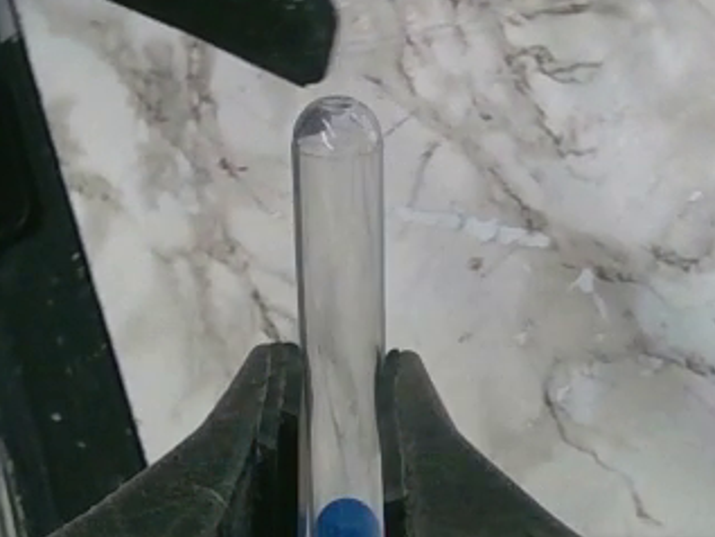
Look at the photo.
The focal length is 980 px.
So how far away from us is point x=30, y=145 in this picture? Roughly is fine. Approximately 45 centimetres
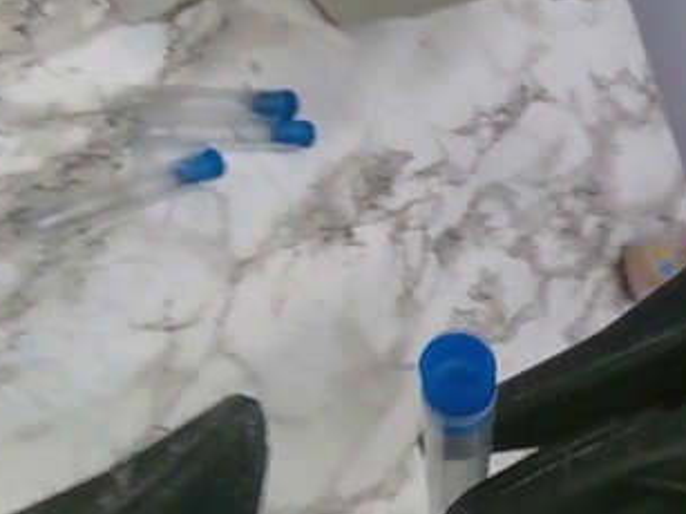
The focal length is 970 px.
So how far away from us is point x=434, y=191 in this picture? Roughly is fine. Approximately 51 centimetres
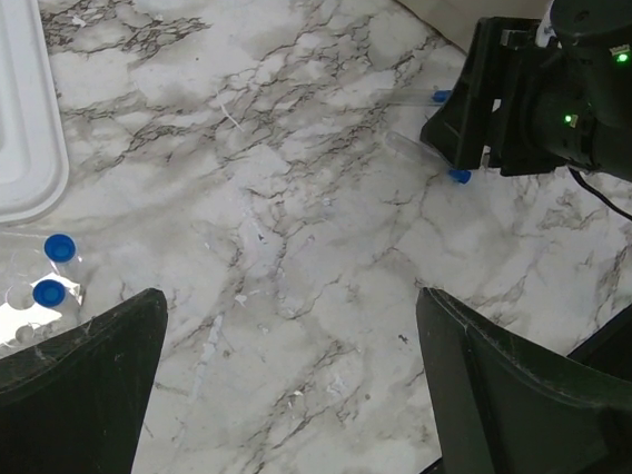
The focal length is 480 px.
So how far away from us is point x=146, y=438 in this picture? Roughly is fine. Approximately 29 centimetres
